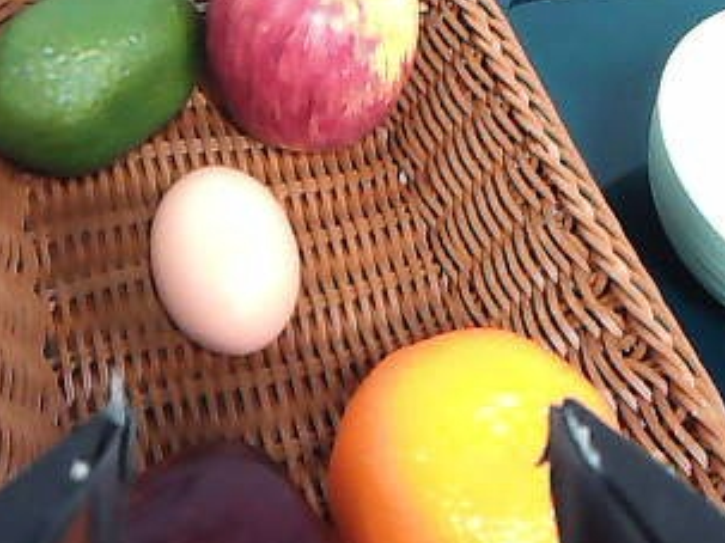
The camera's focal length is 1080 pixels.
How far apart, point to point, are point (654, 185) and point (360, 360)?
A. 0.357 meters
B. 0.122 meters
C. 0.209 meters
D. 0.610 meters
B
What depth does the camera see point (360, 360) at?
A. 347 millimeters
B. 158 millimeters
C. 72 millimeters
A
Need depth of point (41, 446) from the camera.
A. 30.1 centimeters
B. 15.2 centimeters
A
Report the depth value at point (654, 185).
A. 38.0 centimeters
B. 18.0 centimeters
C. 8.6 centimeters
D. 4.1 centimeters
A
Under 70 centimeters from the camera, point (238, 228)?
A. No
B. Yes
B
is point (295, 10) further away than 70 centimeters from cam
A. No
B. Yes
A
